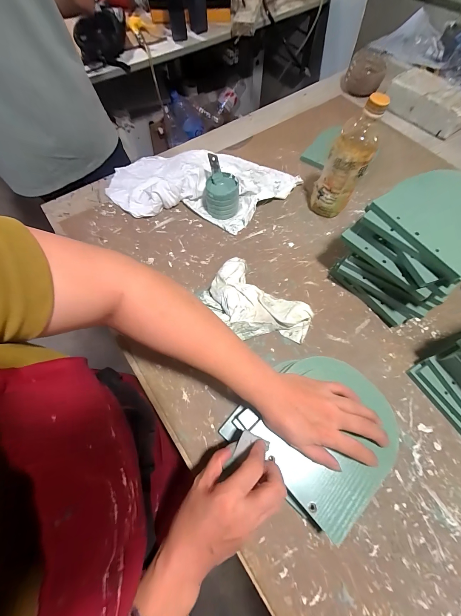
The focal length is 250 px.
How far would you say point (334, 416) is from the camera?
0.304m

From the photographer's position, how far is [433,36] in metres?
0.796

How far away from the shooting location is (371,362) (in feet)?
1.367

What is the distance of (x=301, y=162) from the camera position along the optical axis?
618mm

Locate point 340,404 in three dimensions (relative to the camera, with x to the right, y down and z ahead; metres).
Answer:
(0.136, 0.119, 0.313)

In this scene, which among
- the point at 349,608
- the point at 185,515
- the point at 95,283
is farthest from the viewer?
the point at 349,608

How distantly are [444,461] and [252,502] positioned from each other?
0.990 feet

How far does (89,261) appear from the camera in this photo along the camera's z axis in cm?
21.3

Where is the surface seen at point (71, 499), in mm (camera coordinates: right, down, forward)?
(-93, 112, 147)

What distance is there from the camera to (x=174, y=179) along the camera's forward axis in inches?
21.11

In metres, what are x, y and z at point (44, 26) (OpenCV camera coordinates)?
(-0.418, -0.632, 0.569)

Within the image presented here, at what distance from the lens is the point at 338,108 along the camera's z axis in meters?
0.741

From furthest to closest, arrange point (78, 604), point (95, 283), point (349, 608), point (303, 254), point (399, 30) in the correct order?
point (399, 30) > point (303, 254) > point (349, 608) > point (95, 283) > point (78, 604)

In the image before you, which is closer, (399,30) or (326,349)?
(326,349)

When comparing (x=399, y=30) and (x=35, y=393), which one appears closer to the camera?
(x=35, y=393)

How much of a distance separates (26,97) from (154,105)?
95.1 cm

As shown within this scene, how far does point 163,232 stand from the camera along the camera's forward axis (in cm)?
53.3

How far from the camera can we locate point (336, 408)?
0.309 m

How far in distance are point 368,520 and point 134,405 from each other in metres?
0.338

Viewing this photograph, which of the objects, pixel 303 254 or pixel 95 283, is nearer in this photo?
pixel 95 283

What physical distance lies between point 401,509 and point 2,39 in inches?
43.63

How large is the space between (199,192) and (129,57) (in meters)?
0.873

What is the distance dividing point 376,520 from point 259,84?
213.5 cm
